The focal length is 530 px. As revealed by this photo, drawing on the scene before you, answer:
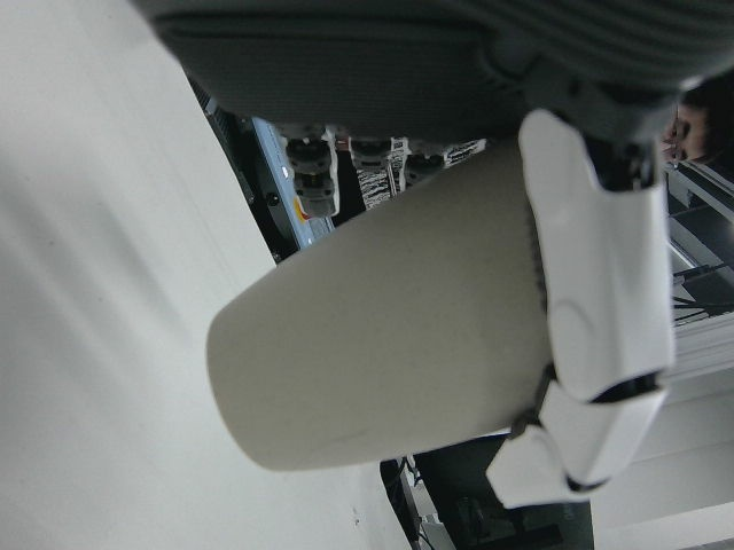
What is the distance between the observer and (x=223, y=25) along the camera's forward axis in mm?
75

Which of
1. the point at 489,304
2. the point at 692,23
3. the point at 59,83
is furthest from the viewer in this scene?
the point at 59,83

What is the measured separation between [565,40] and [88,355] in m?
0.25

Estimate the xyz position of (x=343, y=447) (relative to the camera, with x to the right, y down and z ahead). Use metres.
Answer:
(-0.006, 0.041, 0.125)

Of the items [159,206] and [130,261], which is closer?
[130,261]

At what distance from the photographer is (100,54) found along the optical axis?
0.34 m

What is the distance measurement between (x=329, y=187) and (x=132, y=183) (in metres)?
0.20

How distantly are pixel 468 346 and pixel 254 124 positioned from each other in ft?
1.84

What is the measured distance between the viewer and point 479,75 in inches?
3.06

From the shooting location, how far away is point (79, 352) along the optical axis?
244 millimetres

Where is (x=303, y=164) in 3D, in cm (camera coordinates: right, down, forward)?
(-2.0, -3.4, 16.6)

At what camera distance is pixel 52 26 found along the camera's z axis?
0.958ft

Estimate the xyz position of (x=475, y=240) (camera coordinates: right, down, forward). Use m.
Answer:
(0.021, -0.007, 0.106)

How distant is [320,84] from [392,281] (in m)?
0.04

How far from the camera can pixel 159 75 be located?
1.354 feet

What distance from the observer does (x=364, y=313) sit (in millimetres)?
114

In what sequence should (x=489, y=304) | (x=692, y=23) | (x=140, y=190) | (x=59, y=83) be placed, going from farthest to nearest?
1. (x=140, y=190)
2. (x=59, y=83)
3. (x=489, y=304)
4. (x=692, y=23)

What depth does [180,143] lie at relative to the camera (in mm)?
415

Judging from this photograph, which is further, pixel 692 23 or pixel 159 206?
pixel 159 206

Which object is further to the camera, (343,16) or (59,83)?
(59,83)

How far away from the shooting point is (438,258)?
10.8 cm

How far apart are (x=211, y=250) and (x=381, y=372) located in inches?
12.99
